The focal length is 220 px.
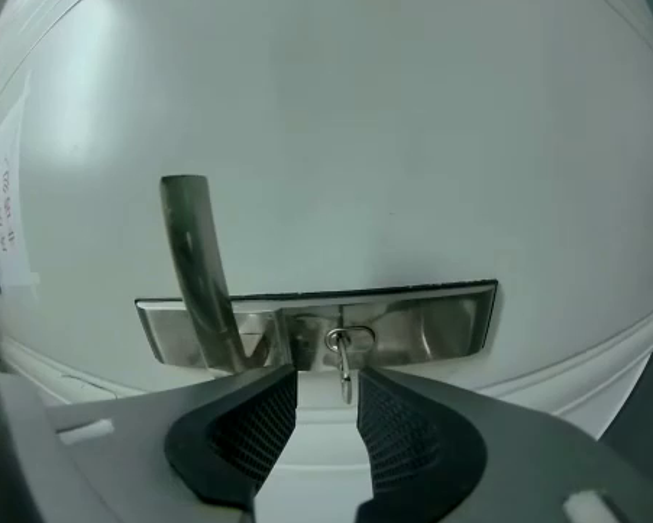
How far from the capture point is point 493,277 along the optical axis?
158mm

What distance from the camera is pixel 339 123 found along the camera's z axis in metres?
0.130

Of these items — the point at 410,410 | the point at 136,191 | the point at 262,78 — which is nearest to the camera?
the point at 410,410

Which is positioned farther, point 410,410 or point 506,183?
point 506,183

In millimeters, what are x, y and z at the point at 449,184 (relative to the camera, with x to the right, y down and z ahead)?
(86, -55, 137)

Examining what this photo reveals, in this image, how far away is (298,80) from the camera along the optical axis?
4.77 inches

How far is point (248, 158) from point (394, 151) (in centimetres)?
9.9

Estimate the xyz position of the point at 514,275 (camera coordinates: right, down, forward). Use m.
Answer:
(0.167, 0.012, 0.157)

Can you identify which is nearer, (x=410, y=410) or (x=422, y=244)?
(x=410, y=410)

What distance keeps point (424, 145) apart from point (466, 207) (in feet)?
0.179

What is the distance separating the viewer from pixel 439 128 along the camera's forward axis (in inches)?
5.08

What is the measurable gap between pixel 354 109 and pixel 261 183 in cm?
7.9

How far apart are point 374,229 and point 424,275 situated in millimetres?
53

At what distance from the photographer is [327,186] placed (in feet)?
0.466

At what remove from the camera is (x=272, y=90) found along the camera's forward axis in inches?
4.86

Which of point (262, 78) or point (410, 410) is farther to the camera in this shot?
point (262, 78)

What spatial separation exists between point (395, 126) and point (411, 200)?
2.02 inches

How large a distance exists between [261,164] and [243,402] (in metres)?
0.137

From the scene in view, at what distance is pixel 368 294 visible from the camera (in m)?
0.159

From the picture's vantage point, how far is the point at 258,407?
69 mm

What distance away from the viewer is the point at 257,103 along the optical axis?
126mm

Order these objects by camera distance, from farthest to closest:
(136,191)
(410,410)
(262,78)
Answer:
(136,191), (262,78), (410,410)

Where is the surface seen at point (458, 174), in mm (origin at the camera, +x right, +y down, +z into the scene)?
(93, -63, 136)
